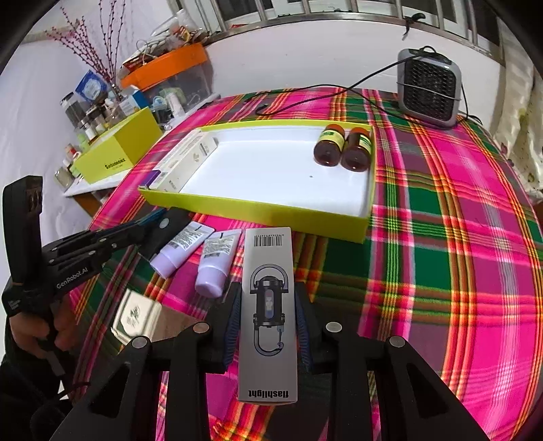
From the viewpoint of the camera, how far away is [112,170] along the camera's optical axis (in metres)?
0.402

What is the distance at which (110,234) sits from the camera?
166mm

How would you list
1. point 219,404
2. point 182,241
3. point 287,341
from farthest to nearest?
point 182,241
point 219,404
point 287,341

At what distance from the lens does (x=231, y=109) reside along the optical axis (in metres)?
0.436

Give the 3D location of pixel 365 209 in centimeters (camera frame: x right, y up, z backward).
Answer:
(8.4, 2.1, -16.9)

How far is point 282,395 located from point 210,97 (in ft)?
2.623

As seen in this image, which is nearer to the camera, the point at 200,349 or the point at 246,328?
the point at 200,349

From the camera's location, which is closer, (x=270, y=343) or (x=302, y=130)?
(x=270, y=343)

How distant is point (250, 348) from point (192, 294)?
0.101 m

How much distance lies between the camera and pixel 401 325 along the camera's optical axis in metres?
0.117

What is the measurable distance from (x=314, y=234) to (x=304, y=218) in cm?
2.2

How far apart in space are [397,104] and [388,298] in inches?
15.46

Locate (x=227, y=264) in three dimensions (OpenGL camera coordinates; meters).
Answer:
(-0.034, -0.025, -0.166)

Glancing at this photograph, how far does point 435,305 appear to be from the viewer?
0.115 m

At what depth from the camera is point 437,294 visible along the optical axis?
0.119m

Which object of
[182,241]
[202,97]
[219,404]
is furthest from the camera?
[202,97]

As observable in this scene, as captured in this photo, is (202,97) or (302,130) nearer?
(302,130)

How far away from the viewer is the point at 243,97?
0.479 meters

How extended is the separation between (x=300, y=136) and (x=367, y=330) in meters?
0.240

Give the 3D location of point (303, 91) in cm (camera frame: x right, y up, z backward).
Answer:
(8.1, 33.9, -41.2)

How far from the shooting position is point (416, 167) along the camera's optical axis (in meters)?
0.197

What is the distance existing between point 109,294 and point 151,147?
385mm

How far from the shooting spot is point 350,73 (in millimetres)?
464
